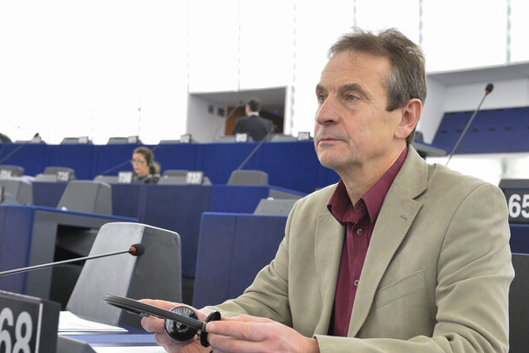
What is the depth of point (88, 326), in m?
1.405
